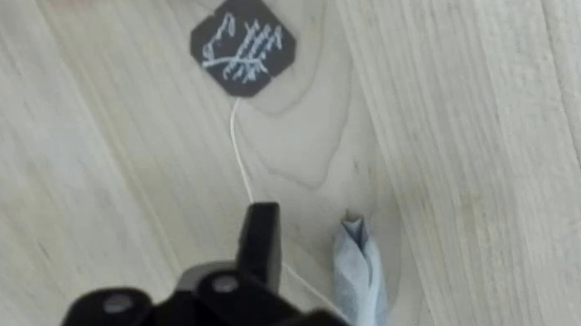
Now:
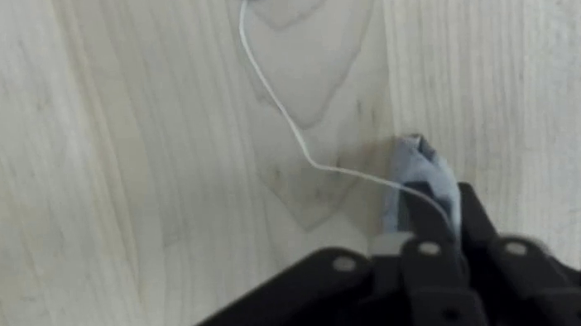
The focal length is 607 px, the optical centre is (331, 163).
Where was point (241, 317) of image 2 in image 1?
on the gripper
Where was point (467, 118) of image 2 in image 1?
[453, 160]
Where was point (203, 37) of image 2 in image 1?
[216, 133]
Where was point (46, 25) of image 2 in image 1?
[97, 145]
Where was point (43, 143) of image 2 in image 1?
[110, 231]
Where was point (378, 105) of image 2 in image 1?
[372, 161]
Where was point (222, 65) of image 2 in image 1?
[235, 152]
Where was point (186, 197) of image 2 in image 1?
[226, 257]
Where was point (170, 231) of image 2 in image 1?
hidden
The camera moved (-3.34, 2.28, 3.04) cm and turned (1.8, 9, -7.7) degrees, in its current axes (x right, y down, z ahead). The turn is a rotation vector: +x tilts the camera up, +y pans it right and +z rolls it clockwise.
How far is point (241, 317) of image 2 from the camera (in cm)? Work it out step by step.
Same point in image 1: it moves with the camera, so can't triangulate
Depth ≈ 10.4 cm
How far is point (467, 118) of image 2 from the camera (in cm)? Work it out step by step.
Same point in image 1: (453, 160)
Lens distortion: small
Corrected for the turn = (453, 160) rotated by (-1.8, -9, 7.7) degrees = (354, 189)
Disparity in x = 354 - 467 = -113 px
Pixels from centre = 354 - 331 = 23 px
Depth = (focal length × move right - pixels from centre × move ahead) / disparity = (607 × (-3.34) - 23 × 3.04) / (-113) = (-2027.38 - 69.92) / (-113) = -2097.3 / (-113) = 18.6 cm
